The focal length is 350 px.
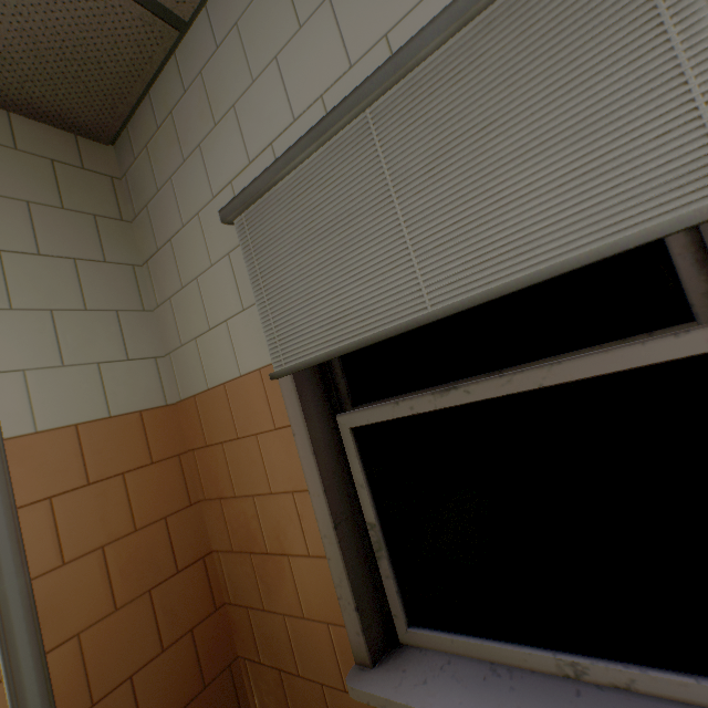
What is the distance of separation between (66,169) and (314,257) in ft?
4.96

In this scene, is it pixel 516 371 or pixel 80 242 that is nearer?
pixel 516 371

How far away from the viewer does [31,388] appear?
4.53ft

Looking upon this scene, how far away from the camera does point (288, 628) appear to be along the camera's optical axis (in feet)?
4.83

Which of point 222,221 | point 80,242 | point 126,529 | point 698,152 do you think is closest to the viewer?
point 698,152

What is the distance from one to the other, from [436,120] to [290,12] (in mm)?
770

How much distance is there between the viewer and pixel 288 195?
1.16 metres

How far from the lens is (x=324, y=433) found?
1.34 m

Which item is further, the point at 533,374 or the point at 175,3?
the point at 175,3

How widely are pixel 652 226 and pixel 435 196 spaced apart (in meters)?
0.45

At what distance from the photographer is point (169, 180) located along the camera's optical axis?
1666mm

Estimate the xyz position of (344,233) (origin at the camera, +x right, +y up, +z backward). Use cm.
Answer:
(-3, 36, -105)

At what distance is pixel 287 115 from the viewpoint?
123 centimetres

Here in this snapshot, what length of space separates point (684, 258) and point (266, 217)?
46.0 inches

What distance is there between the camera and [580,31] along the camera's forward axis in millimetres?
696

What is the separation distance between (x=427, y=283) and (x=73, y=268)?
5.38 feet

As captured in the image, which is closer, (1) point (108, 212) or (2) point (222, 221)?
(2) point (222, 221)

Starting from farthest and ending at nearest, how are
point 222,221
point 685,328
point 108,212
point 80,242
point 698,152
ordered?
point 108,212, point 80,242, point 222,221, point 685,328, point 698,152

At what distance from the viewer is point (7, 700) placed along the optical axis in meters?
1.12

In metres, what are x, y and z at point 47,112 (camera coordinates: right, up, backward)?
(-1.42, 1.12, -1.64)

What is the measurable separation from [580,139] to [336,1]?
35.4 inches

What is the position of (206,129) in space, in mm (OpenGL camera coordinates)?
(-619, 939, -1483)

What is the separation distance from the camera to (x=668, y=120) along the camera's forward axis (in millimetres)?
636
